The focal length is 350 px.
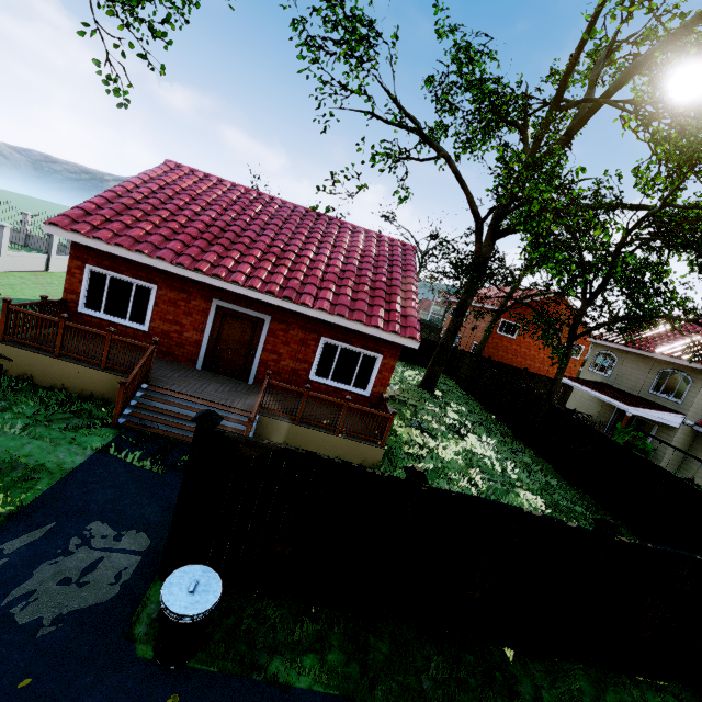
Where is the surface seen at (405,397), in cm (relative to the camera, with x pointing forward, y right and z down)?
(1823, 282, 242)

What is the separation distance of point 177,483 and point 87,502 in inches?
56.7

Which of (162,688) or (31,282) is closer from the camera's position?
(162,688)

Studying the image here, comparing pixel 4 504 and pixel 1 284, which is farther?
pixel 1 284

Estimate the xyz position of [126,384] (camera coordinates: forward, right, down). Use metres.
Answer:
(7.84, -5.01, 0.75)

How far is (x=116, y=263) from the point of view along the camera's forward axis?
10.1 meters

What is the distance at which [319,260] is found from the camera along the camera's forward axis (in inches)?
464

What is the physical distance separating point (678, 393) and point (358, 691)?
2704 centimetres

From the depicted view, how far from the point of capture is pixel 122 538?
5402mm

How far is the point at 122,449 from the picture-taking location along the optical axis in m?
7.25

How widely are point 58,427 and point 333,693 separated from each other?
23.2 feet

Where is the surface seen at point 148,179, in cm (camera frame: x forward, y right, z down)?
(1233, -711, -603)

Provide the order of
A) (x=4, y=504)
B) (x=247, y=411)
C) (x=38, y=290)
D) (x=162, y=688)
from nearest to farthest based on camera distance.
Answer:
(x=162, y=688), (x=4, y=504), (x=247, y=411), (x=38, y=290)

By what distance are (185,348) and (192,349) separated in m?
0.20

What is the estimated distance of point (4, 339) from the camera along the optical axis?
8539 millimetres

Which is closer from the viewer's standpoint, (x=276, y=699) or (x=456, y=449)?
(x=276, y=699)

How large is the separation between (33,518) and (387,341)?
342 inches

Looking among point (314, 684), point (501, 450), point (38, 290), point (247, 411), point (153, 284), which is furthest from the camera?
point (38, 290)

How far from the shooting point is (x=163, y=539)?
5.61 m

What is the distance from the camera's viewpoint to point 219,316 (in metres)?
10.6

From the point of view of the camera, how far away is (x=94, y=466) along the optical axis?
6.60 metres

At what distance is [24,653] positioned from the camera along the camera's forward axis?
3.80 metres

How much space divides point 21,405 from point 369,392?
8.56 metres
